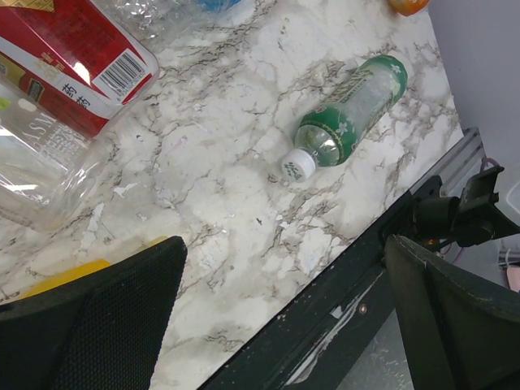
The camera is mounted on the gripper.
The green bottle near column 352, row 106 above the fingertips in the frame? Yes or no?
yes

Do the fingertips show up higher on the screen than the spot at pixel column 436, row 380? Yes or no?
yes

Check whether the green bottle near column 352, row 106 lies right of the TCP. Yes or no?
yes

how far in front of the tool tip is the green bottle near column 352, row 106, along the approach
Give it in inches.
8.8

